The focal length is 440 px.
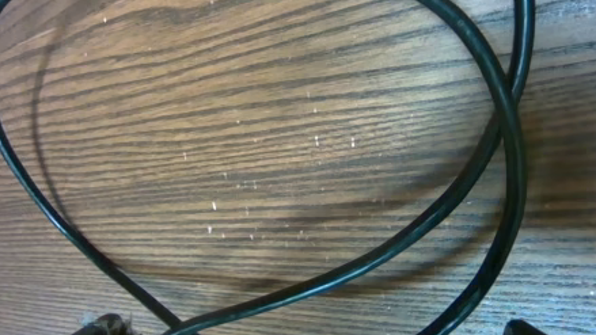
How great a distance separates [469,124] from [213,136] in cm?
9.2

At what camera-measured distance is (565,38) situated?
4.23 inches

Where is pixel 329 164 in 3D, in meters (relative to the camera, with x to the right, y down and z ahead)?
(0.011, -0.001, 0.147)

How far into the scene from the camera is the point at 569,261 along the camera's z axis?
11.6cm

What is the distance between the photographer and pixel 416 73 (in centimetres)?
12.7

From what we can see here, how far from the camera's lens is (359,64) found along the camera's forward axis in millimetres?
135

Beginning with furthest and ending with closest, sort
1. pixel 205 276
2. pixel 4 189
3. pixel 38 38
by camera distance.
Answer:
1. pixel 4 189
2. pixel 38 38
3. pixel 205 276

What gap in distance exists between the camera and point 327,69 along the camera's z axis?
0.14m

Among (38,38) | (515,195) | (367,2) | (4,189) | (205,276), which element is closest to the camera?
(515,195)

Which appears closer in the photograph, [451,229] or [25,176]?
[451,229]

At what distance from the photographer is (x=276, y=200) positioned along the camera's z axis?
16.0 centimetres

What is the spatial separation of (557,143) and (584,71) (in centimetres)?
1.9

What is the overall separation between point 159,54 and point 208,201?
0.196 feet

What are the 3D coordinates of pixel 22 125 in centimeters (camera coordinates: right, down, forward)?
(-13.7, -2.1, 22.7)

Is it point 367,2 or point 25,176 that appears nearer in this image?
point 367,2

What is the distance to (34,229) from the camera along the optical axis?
0.791 ft

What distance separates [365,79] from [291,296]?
0.08 metres

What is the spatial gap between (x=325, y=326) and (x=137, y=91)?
0.390ft

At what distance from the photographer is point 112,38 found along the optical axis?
0.18 m

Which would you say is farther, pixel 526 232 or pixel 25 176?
pixel 25 176

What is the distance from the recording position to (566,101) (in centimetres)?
11.0

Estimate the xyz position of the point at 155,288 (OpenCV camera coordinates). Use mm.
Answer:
(-65, 55, 203)

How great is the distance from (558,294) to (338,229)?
6.9 cm
